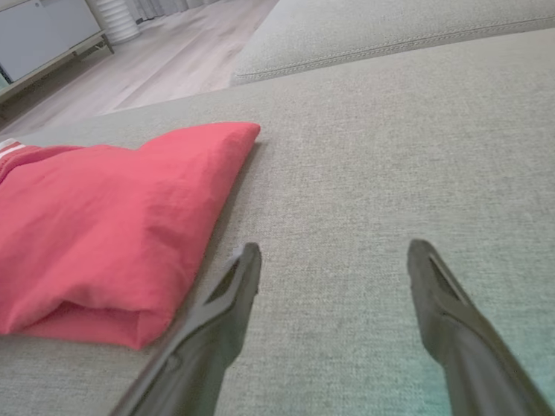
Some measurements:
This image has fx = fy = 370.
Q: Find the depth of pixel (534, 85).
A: 214 millimetres.
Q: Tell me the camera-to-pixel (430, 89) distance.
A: 246 millimetres.
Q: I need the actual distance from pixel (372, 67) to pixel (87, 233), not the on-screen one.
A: 260 millimetres.
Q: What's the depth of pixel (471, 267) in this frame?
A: 133 millimetres.
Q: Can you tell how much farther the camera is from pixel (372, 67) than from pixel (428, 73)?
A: 48 millimetres.
